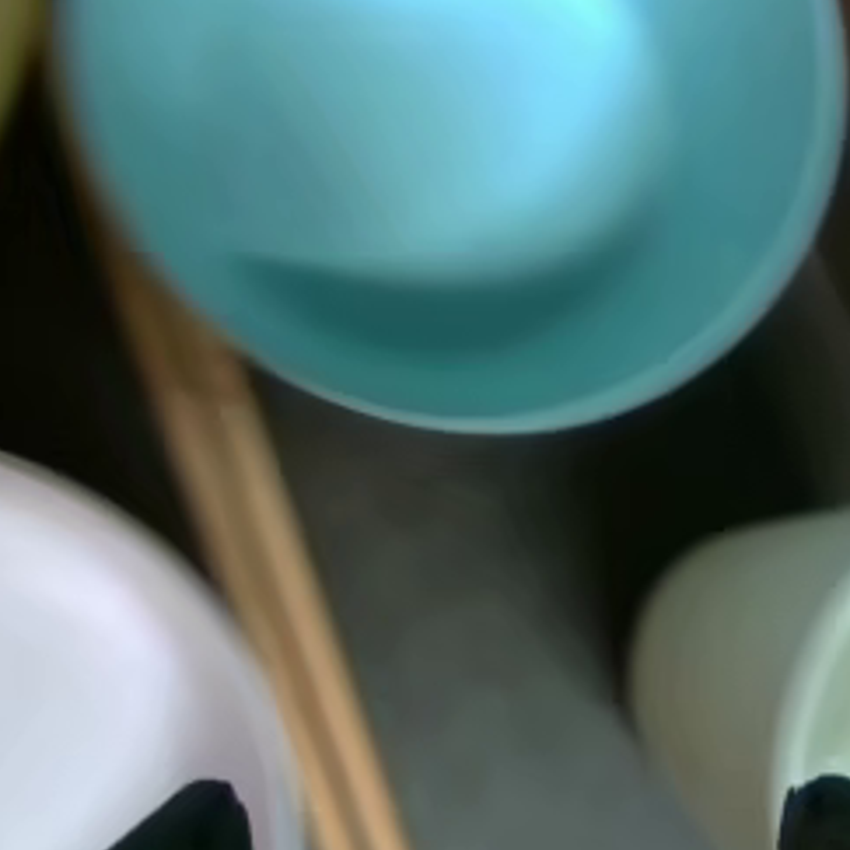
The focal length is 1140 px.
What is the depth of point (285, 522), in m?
0.208
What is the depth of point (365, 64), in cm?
21.2
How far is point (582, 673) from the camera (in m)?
0.223
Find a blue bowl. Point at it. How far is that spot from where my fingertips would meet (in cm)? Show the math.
Where the fingertips would meet: at (498, 838), depth ≈ 9.5 cm
Blue bowl: at (449, 26), depth ≈ 21.6 cm
Ahead = object depth − fingertip depth = 21.6 − 9.5 = 12.1 cm
Right of the fingertips ≈ -1.1 cm
Down from the fingertips ≈ -11.2 cm
Distance = √(ahead² + right² + down²) = √(12.1² + (-1.1)² + (-11.2)²) = 16.5 cm
